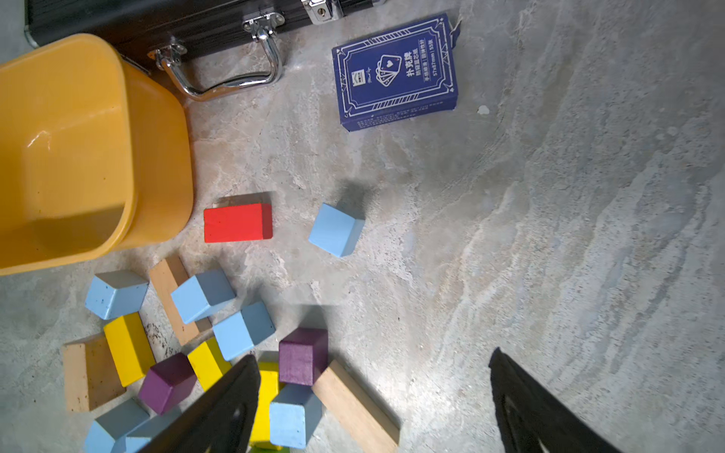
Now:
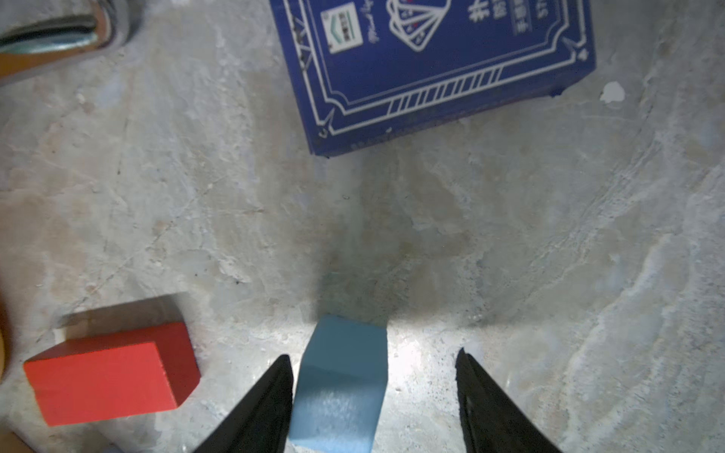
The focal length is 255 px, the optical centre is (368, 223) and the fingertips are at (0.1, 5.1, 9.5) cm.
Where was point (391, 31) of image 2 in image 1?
[376, 79]
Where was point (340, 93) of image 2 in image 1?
[355, 101]
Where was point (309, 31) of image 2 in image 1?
[346, 78]
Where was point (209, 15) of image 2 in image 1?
[310, 72]
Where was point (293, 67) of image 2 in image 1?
[338, 91]
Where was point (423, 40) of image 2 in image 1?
[388, 82]
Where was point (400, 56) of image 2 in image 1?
[379, 88]
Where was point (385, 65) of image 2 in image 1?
[373, 91]
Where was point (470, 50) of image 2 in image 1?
[406, 87]
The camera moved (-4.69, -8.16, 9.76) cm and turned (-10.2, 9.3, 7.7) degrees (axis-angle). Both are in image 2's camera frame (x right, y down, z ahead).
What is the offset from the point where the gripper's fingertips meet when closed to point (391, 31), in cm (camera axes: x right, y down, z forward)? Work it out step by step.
Match in image 1: (376, 79)
Lens distortion: small
Corrected for the turn = (376, 79) rotated by (10.2, -9.3, -7.7) degrees = (307, 12)
Parallax in x = 307 − 391 = -84 px
Pixels from centre = 307 − 368 = -61 px
Depth = (focal length × move right − pixels from centre × move ahead) ÷ parallax = (255 × (-4.69) − (-61) × 9.76) ÷ (-84) = (-1195.95 − (-595.36)) ÷ (-84) = -600.59 ÷ (-84) = 7.1 cm
Right of the camera ≈ 0.7 cm
Down from the camera ≈ -5.0 cm
Offset = (right, down, depth) − fingertips = (0.7, -5.0, 7.1) − (0.1, 5.1, 9.5) = (0.6, -10.1, -2.4) cm
Is that point where the fingertips would close? no
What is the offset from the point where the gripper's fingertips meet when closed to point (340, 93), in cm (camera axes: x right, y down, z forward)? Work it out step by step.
Match in image 1: (355, 101)
Lens distortion: small
Corrected for the turn = (355, 101) rotated by (10.2, -9.3, -7.7) degrees = (287, 41)
Parallax in x = 287 − 340 = -53 px
Pixels from centre = 287 − 368 = -81 px
Depth = (focal length × move right − pixels from centre × move ahead) ÷ parallax = (255 × (-4.69) − (-81) × 9.76) ÷ (-53) = (-1195.95 − (-790.56)) ÷ (-53) = -405.39 ÷ (-53) = 7.6 cm
Right of the camera ≈ -0.9 cm
Down from the camera ≈ -3.6 cm
Offset = (right, down, depth) − fingertips = (-0.9, -3.6, 7.6) − (0.1, 5.1, 9.5) = (-1.0, -8.7, -1.9) cm
Is that point where the fingertips would close? no
